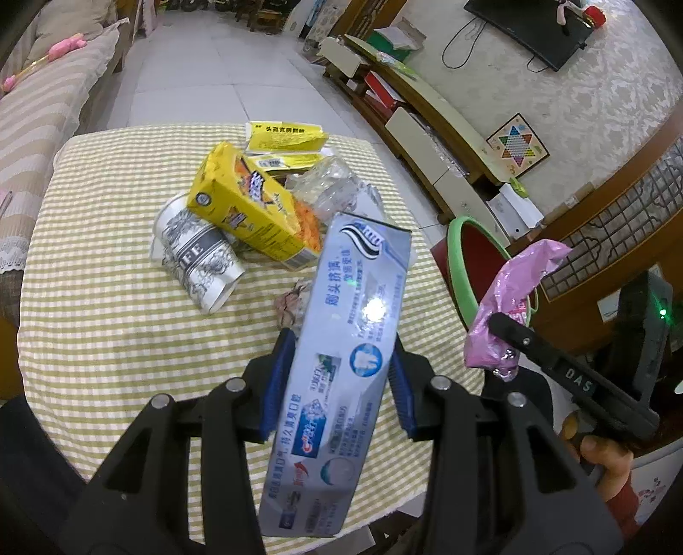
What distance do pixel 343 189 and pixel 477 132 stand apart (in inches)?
62.64

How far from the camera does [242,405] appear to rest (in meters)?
0.066

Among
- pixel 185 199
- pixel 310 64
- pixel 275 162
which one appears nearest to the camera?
pixel 185 199

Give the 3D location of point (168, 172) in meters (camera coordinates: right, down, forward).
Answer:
(-0.191, -0.106, 0.234)

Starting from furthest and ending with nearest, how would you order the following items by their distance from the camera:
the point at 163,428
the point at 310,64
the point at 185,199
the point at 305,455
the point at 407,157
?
1. the point at 310,64
2. the point at 407,157
3. the point at 185,199
4. the point at 305,455
5. the point at 163,428

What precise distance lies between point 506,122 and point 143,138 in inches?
66.77

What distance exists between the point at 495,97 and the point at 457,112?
28.5 centimetres

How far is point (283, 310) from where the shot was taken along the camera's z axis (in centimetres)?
22.4

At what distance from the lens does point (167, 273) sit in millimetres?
210

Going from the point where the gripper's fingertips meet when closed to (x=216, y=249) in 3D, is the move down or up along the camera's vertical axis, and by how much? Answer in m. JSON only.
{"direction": "up", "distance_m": 0.050}

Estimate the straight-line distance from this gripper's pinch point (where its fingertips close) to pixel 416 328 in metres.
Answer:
0.183

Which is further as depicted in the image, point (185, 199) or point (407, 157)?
point (407, 157)

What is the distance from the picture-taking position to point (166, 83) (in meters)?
0.946

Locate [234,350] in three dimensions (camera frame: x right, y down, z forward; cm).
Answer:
(-9.4, 7.4, 21.3)

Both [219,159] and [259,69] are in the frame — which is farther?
[259,69]

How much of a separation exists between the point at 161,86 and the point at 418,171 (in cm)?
154.1

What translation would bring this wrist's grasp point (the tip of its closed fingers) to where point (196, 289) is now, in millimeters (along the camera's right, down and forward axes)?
(-117, -17, 62)

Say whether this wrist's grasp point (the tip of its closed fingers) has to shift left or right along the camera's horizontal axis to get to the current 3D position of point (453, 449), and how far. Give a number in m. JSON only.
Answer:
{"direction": "right", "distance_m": 0.027}

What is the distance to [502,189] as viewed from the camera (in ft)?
3.474

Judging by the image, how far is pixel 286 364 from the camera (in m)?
0.086

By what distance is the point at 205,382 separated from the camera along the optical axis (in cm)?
18.8

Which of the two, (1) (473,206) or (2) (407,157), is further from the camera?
(2) (407,157)

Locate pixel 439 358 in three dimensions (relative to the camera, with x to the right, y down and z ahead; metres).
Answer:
(0.118, 0.107, 0.282)

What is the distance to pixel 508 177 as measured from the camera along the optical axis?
3.644 feet

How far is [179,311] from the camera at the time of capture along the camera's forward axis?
0.665 ft

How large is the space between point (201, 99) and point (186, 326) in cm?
132.2

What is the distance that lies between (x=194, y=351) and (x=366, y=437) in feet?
0.582
